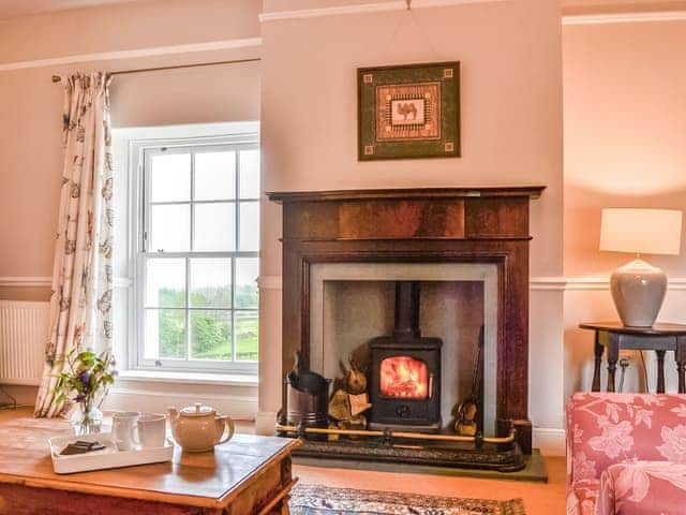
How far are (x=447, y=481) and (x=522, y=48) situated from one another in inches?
90.4

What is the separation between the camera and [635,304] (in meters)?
3.08

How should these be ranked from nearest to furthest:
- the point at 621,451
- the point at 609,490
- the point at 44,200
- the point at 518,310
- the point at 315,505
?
the point at 609,490
the point at 621,451
the point at 315,505
the point at 518,310
the point at 44,200

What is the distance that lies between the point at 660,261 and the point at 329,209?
6.57ft

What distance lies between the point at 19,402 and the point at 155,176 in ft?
6.19

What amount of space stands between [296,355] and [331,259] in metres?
0.57

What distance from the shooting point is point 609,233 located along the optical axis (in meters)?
3.24

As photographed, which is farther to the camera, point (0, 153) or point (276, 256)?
point (0, 153)

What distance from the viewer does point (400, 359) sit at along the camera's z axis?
331cm

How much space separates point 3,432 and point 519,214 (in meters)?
2.48

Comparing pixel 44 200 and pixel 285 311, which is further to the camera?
pixel 44 200

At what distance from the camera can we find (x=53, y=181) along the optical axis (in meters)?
4.20

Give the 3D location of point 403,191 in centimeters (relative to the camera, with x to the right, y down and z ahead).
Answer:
(32, -35, 316)

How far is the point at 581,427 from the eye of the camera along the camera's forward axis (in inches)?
62.4

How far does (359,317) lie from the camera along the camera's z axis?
3.55 meters

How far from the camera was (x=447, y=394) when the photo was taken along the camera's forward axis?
3432 millimetres

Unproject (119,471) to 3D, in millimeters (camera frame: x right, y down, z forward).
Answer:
(-607, 581, 1624)

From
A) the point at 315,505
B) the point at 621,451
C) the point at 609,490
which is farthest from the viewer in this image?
the point at 315,505

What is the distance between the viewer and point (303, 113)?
351cm

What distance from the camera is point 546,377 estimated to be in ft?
10.7

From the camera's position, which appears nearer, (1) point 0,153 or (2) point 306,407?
(2) point 306,407

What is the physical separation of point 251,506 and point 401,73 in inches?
99.6

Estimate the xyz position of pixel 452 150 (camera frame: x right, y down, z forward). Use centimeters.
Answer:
(61, -60, 334)
